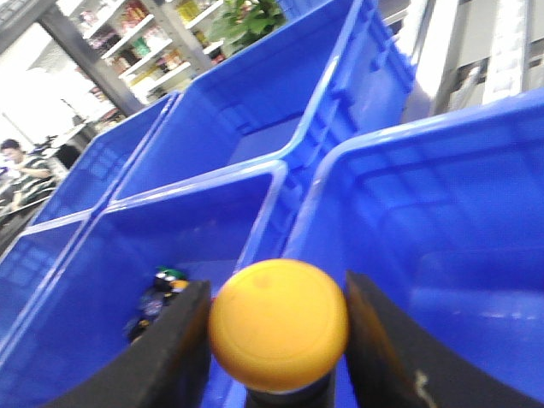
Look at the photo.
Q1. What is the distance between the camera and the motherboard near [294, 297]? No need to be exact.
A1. no motherboard in view

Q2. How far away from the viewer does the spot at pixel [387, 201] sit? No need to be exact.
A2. 367 mm

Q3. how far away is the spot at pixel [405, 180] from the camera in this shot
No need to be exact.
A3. 337 mm

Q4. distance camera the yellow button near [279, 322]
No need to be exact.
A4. 98 mm

